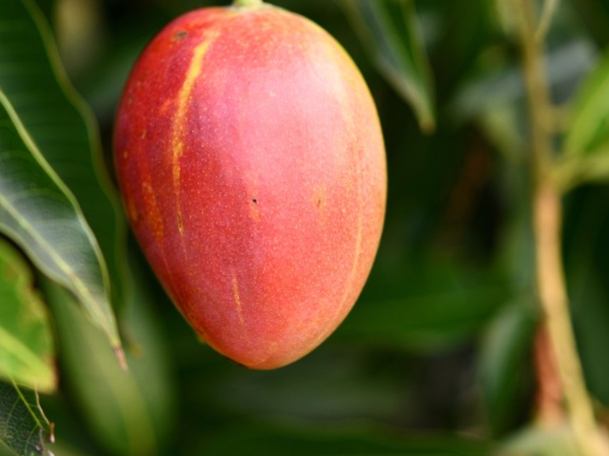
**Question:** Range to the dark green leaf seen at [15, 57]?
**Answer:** It's about 48.9 cm away.

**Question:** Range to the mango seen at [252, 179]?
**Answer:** It's about 42.4 cm away.

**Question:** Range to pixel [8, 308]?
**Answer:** It's about 36.5 cm away.

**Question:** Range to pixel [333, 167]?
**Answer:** It's about 43.2 cm away.

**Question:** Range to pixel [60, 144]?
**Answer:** It's about 48.4 cm away.

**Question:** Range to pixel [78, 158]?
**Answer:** It's about 48.6 cm away.

